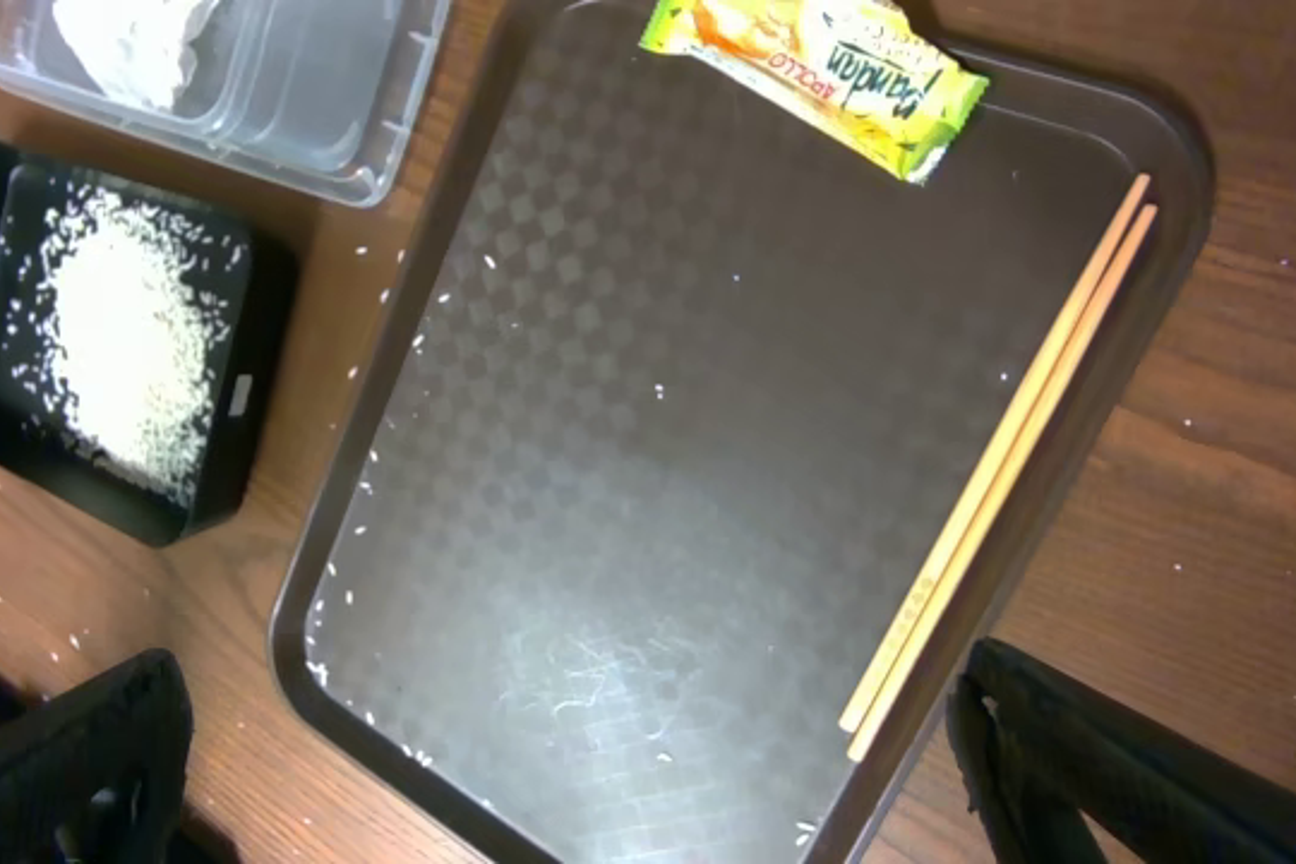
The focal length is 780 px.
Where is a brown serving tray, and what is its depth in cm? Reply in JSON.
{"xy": [716, 332], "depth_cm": 34.4}
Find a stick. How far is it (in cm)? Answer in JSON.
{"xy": [1014, 418], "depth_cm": 30.1}
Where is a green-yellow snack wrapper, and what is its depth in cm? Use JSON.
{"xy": [829, 56], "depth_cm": 31.1}
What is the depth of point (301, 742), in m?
0.434
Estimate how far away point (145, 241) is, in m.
0.467
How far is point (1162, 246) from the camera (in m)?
0.282
